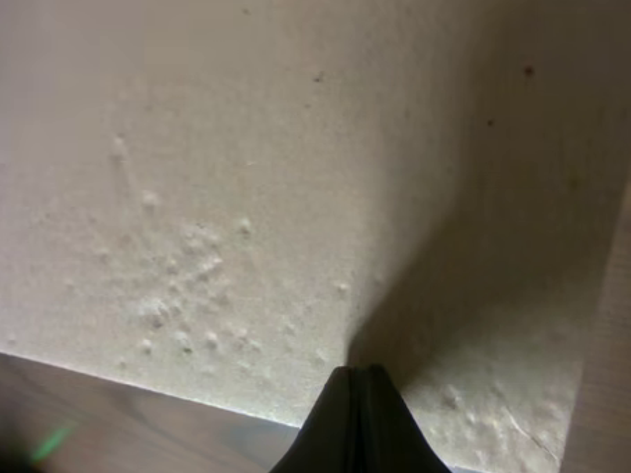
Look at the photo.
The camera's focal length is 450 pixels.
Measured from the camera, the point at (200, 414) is 337 millimetres away.
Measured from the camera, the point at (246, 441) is 333 millimetres away.
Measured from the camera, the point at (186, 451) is 366 millimetres away.
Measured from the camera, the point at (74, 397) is 387 millimetres away.
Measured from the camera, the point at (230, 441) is 339 millimetres away.
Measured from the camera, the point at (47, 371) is 382 millimetres away.
